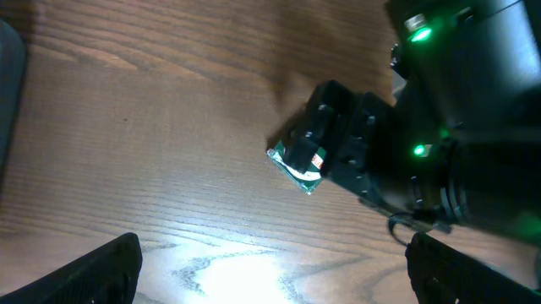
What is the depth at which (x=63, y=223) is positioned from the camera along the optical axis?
0.283m

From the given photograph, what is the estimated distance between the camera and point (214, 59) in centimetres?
30.3

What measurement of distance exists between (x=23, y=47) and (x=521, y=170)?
1.307 ft

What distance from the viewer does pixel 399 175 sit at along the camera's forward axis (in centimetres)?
15.6

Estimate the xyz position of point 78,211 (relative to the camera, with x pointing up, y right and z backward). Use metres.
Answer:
(-0.061, -0.204, -0.285)

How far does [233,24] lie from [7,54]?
21.1 centimetres

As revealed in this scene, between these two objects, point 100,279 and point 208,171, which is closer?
point 100,279

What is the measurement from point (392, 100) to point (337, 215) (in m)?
0.151

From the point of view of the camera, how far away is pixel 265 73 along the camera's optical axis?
31.0cm

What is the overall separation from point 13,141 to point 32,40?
10.6cm

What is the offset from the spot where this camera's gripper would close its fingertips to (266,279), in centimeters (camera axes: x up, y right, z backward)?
(-11.0, -0.7, -21.4)

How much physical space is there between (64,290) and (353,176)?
15.5cm

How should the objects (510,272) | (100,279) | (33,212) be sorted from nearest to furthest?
(100,279)
(33,212)
(510,272)

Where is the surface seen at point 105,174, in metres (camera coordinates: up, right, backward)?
(-0.022, -0.178, -0.288)

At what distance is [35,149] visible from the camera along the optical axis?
28.0 centimetres

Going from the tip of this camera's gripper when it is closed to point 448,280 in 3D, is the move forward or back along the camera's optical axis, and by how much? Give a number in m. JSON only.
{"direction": "back", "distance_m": 0.026}

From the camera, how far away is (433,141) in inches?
5.50

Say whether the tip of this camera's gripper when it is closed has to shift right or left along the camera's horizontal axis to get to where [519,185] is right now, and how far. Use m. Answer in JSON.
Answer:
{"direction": "right", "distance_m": 0.093}

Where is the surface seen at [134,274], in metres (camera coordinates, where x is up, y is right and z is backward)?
(-0.043, -0.049, -0.096)

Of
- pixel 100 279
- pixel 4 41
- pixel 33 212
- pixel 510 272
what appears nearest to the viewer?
pixel 100 279

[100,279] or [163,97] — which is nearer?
[100,279]

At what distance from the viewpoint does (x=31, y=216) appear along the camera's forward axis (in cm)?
27.9

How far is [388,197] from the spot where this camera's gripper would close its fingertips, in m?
0.103

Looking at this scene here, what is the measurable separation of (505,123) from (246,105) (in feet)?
0.780

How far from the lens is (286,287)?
0.312 metres

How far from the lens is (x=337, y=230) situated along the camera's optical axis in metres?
0.320
